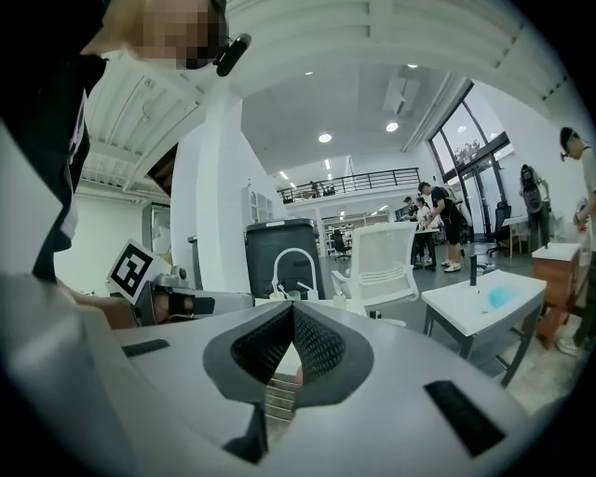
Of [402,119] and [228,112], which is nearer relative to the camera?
[228,112]

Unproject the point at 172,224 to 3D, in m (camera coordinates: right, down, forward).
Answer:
(-1.350, -0.101, 1.250)

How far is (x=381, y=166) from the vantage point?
523.5cm

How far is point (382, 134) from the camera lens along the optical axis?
4622mm

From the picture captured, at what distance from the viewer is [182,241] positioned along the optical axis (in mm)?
1266

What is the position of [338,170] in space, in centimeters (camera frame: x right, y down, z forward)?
(202.8, -295.4, 617.2)

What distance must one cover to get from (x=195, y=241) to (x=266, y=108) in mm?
4594

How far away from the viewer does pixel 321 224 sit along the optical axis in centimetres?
597.9

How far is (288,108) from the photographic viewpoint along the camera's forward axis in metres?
3.588

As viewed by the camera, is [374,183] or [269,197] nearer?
[269,197]

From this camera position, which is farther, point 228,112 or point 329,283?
point 329,283

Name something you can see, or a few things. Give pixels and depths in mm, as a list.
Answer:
- bottle [340,299]: 654 mm

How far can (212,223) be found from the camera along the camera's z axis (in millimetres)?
752

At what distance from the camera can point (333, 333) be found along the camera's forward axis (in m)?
0.066

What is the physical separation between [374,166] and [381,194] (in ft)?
4.323

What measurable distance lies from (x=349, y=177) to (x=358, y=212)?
5.308 ft

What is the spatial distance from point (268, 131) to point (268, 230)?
5.206 metres

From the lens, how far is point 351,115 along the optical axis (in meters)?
3.890
